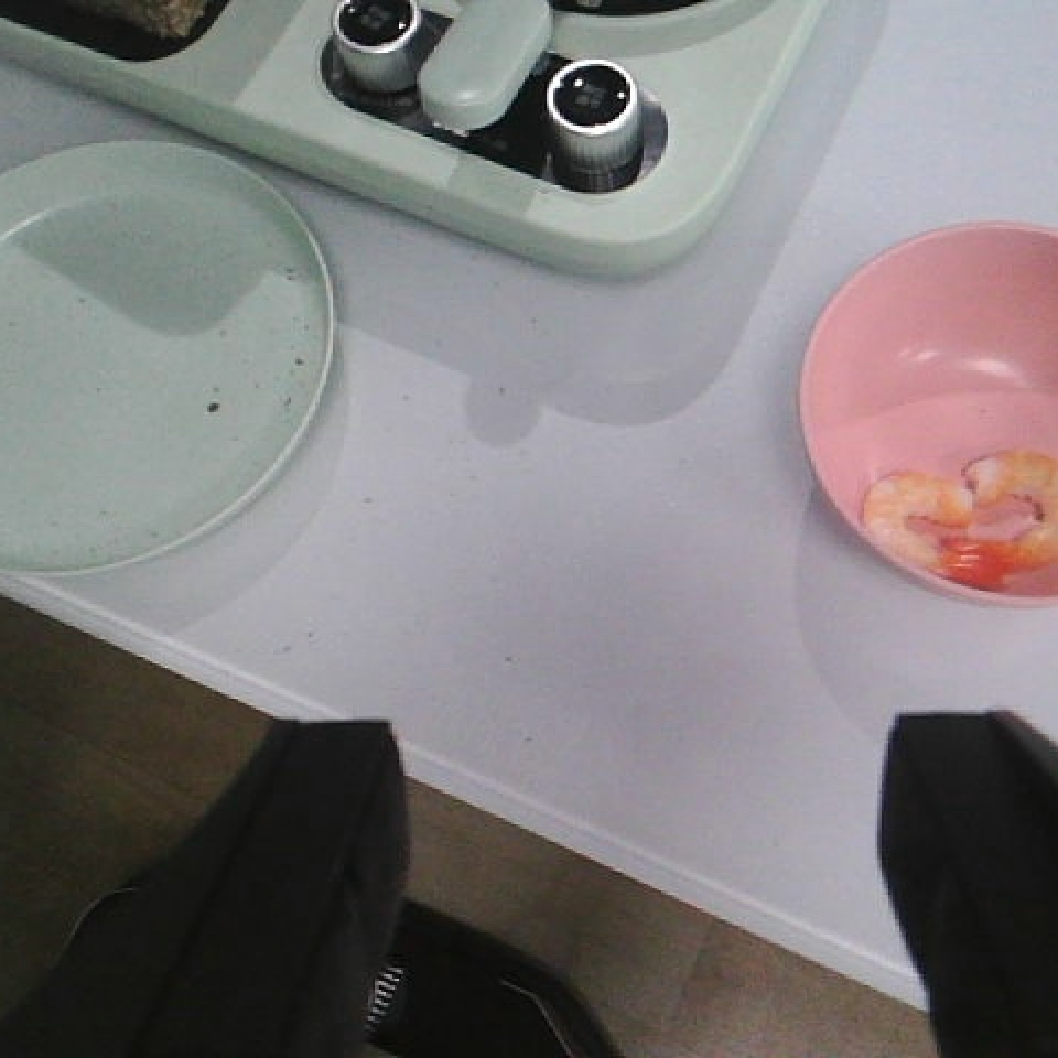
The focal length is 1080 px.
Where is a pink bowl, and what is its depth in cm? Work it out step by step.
Pixel: (981, 340)
Edges: (1013, 225), (1013, 602)
Apparent size = 602 − 225 = 377 px
True size ≈ 12.8 cm
Distance from the camera = focal length × true size / apparent size = 1080 × 12.8 / 377 = 36.7 cm
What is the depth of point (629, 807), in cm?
37.0
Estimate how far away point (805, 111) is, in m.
0.46
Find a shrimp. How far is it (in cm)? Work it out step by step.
Pixel: (913, 501)
Edges: (863, 505), (963, 530)
Apparent size = √((963 − 863)² + (530 − 505)²) = 103 px
True size ≈ 3.7 cm
Distance from the camera = focal length × true size / apparent size = 1080 × 3.7 / 103 = 38.8 cm
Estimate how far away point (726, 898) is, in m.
0.36
